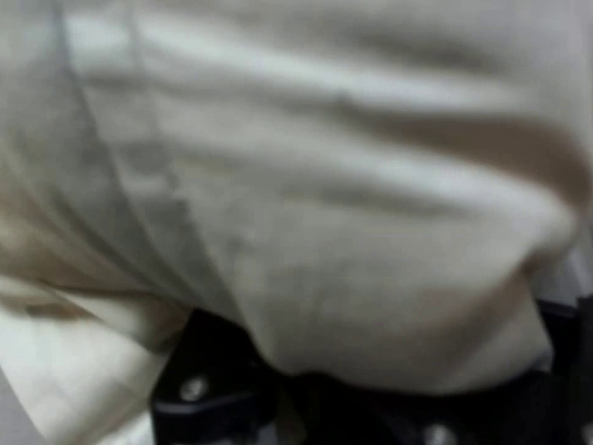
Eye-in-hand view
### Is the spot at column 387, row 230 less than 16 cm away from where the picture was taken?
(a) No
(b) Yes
(b)

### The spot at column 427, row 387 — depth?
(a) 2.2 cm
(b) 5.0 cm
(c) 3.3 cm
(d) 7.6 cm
(d)

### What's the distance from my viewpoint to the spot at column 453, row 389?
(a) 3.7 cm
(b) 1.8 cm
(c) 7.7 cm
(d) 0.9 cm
(c)

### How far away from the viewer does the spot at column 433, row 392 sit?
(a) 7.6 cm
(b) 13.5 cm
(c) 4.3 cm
(a)

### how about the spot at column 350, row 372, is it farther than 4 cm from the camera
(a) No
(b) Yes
(b)

